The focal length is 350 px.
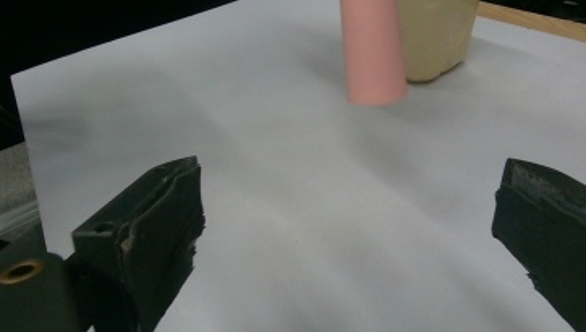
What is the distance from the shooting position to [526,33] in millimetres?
373

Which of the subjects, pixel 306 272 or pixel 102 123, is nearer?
pixel 306 272

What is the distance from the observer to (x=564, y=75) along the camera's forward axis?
0.307 meters

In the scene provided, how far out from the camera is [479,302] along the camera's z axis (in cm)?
17.6

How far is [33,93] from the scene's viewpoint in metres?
0.424

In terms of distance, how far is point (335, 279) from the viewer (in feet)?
0.649

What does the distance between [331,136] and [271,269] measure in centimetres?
12.5

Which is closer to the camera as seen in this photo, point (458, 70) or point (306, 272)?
point (306, 272)

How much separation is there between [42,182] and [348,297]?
26.7 centimetres

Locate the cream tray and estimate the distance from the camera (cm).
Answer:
[442,12], 27.6 cm

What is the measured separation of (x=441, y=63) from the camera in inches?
12.33

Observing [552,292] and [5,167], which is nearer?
[552,292]

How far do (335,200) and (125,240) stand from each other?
0.187 m

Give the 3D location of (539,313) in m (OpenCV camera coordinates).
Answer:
(0.121, 0.073, 0.167)

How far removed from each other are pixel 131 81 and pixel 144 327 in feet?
1.313

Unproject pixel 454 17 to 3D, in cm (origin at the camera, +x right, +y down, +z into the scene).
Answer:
(13.8, -12.7, 28.9)

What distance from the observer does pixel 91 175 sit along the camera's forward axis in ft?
0.973

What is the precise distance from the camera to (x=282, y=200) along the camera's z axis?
246 mm
